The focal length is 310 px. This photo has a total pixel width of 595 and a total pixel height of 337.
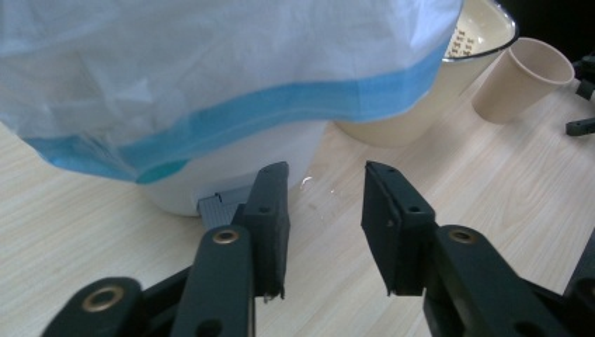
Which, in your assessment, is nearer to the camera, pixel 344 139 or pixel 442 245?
pixel 442 245

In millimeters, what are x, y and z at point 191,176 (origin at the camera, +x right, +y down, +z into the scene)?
(-73, 5, 210)

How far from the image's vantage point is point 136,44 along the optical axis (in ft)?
0.303

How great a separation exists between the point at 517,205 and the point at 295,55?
1.095ft

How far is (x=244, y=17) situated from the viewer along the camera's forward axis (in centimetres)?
9.4

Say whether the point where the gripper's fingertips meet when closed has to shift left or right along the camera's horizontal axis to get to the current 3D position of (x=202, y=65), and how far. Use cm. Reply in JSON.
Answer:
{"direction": "left", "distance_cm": 4.2}

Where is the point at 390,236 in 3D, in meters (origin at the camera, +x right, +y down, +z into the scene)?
(0.025, 0.018, 0.081)

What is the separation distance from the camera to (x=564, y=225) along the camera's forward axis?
12.82 inches

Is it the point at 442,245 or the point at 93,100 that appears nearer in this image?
the point at 442,245

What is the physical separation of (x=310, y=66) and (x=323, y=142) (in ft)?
0.709

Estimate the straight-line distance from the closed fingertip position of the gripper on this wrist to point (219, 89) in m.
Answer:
0.054

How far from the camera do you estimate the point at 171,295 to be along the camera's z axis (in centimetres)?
6.4

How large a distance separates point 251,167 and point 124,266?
0.130m

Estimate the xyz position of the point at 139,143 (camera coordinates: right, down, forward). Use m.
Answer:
(-0.064, -0.010, 0.122)

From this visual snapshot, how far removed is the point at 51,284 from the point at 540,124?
1.829 ft

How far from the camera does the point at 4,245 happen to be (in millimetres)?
235

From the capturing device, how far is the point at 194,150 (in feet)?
0.437

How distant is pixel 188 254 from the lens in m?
0.253

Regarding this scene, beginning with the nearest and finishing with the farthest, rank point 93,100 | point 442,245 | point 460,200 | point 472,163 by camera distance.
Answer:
point 442,245, point 93,100, point 460,200, point 472,163

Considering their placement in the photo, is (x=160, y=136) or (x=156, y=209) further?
(x=156, y=209)

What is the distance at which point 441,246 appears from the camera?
0.067 metres

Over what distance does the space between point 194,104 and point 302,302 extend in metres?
0.192

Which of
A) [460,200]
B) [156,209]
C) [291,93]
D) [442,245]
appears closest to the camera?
[442,245]

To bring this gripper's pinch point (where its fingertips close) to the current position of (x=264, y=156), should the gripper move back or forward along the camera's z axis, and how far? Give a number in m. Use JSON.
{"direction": "forward", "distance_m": 0.103}

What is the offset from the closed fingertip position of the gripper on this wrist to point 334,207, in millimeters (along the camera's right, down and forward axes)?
(26, 30, 182)

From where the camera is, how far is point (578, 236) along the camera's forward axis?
0.322 metres

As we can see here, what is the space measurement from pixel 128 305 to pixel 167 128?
0.082m
